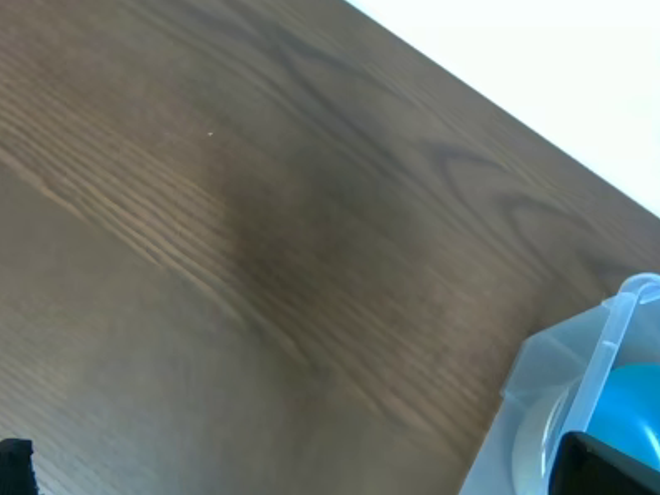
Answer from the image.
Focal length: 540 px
In the photo, the container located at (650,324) is found to the right of the gripper.
Projected onto the approach axis, the distance from the fingertips to the container comes to 0.281 meters.
